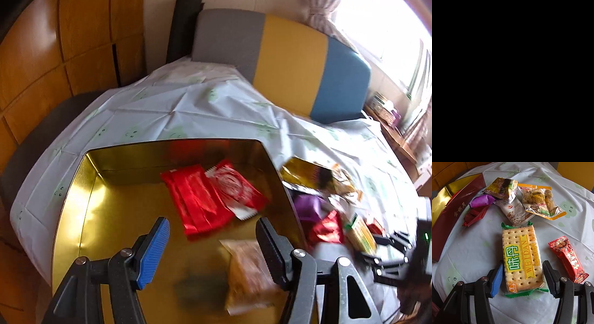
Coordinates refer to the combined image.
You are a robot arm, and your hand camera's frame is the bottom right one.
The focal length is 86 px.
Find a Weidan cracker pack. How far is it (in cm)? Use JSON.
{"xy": [523, 259], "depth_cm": 10.6}
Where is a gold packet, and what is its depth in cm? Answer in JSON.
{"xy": [501, 187], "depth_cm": 16.0}
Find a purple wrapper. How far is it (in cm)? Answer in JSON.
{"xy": [482, 201], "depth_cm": 14.6}
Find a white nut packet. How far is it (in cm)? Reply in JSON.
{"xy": [515, 211], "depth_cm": 14.4}
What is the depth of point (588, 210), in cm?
17.2
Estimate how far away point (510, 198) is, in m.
0.148
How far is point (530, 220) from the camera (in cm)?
15.5
